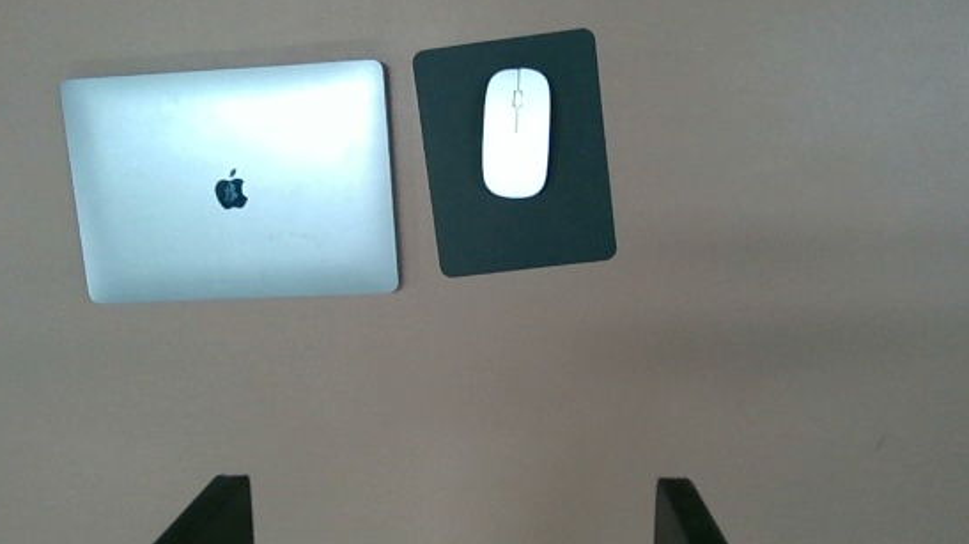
From this camera angle, which side of the silver laptop should you search to find the white mouse: left or right?
(1) left (2) right
(2) right

In the camera view, does sliding the silver laptop away from the white mouse mean moving it left or right?
(1) right (2) left
(2) left

If both were moved onto an empty tray, which would take up more of its surface, the silver laptop or the white mouse?
(1) the white mouse (2) the silver laptop
(2) the silver laptop

If a slot were just wide enough for the silver laptop to pass through, could the white mouse pass through it too?
(1) yes (2) no
(1) yes

